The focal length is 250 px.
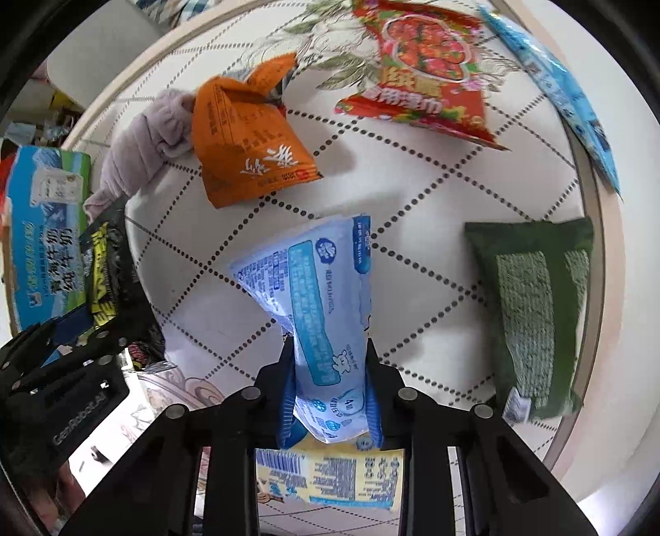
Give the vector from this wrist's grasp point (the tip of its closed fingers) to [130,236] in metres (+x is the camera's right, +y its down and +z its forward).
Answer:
(-0.144, -0.068, 0.012)

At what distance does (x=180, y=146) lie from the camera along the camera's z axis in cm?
12.1

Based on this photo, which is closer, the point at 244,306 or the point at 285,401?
the point at 285,401

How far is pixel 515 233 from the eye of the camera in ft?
0.293

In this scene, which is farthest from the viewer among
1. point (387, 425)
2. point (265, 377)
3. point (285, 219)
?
point (285, 219)

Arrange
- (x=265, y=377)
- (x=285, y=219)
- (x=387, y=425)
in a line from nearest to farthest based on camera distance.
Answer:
(x=387, y=425), (x=265, y=377), (x=285, y=219)

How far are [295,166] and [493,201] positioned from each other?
8.7cm

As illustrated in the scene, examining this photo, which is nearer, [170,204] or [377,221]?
[377,221]

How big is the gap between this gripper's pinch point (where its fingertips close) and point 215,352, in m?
0.066

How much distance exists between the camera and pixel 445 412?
0.067 meters

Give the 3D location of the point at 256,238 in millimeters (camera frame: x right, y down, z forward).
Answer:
(-34, -20, 118)

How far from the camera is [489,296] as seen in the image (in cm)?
9.8

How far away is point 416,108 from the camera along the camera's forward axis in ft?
0.300

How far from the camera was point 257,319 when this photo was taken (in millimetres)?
124

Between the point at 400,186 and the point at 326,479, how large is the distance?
0.584 ft

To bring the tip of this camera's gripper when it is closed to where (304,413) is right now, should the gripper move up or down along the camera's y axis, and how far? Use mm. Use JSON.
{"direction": "down", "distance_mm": 22}

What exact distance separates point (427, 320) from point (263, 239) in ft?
0.274

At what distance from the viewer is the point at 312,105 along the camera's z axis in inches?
4.02

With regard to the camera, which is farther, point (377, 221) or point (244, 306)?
point (244, 306)

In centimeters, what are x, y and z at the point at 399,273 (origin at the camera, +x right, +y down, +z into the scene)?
(3.0, -0.3, 10.5)

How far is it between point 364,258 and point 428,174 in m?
0.048

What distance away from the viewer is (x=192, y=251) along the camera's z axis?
0.420ft

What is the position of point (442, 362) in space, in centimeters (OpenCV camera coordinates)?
(5.4, 3.9, 10.6)

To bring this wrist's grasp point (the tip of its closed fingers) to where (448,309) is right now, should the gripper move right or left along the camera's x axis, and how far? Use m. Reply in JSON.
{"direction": "right", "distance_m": 0.052}

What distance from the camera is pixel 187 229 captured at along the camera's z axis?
12.7 centimetres

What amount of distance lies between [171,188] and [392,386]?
15.7 cm

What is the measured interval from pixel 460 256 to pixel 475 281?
0.045 ft
